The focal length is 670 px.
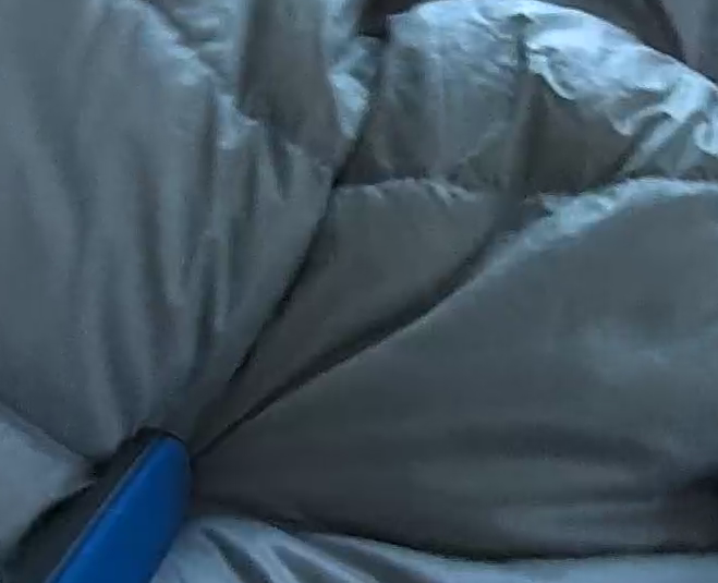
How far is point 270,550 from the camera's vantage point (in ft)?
0.341

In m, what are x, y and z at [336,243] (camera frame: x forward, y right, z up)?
(0.113, -0.004, 0.008)

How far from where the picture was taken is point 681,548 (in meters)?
0.098

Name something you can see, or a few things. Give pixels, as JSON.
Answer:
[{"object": "puffy grey quilted coat", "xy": [263, 125]}]

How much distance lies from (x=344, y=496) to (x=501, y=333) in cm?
3.6

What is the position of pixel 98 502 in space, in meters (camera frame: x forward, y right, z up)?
(0.091, -0.039, -0.031)

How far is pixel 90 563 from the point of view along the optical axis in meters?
0.082

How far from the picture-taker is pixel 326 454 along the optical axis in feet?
0.352

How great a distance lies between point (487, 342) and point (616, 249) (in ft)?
0.088

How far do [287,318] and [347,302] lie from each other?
0.010 m

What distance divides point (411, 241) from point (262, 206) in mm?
25

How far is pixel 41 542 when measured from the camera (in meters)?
0.083

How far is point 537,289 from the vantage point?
0.345ft

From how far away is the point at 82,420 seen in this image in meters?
0.099

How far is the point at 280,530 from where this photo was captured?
4.26 inches
